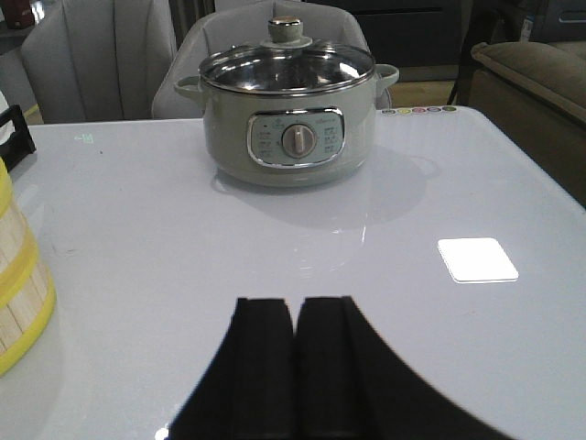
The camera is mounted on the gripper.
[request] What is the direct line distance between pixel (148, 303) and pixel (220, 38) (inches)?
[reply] Estimated: 27.0 inches.
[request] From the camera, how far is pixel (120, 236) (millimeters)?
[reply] The depth is 536 millimeters.
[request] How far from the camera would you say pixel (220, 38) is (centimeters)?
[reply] Somewhere near 95.5 centimeters.
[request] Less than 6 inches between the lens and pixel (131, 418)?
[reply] No.
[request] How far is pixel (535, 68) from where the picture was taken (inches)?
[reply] It's 52.8 inches away.
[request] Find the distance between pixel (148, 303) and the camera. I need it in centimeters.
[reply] I'd say 44.0 centimeters.
